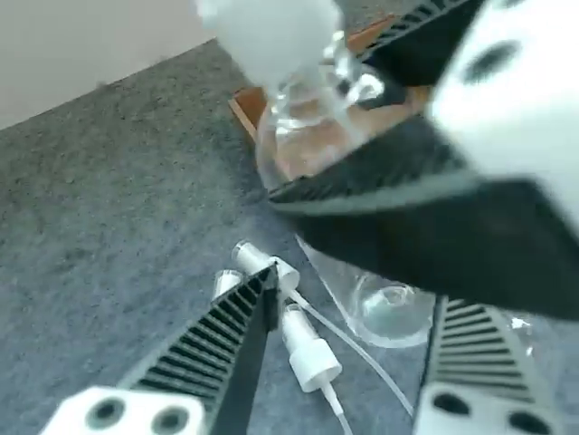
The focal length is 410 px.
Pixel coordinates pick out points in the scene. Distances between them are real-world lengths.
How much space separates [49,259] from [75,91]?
0.681 ft

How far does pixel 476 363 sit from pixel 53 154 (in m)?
0.412

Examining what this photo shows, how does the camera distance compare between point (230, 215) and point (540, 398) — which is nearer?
point (540, 398)

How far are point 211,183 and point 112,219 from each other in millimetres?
82

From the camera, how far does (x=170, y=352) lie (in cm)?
9.4

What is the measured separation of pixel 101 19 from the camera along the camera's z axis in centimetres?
39.5

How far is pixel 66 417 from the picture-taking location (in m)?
0.073

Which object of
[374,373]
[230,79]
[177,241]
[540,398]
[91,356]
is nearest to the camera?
[540,398]

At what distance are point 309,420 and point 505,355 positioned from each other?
0.149 m

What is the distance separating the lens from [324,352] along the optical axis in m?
0.211

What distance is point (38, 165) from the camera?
38.5cm

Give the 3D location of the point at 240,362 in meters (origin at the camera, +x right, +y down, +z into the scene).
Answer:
(-0.011, 0.035, 0.099)

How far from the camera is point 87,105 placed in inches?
17.02

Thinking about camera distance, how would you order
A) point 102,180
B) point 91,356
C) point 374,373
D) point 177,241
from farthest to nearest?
1. point 102,180
2. point 177,241
3. point 91,356
4. point 374,373

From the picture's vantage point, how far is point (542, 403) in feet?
0.241

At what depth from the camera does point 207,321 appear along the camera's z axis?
10.5 centimetres

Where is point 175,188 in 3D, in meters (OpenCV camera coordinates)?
(-0.091, -0.022, 0.332)

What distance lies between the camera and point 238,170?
330 millimetres

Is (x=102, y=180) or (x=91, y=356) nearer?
(x=91, y=356)

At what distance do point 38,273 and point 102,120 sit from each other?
0.175 m

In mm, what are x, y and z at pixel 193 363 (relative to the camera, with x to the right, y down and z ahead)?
(-21, 33, 93)

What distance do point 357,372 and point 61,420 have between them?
0.171m

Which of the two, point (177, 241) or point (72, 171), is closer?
point (177, 241)
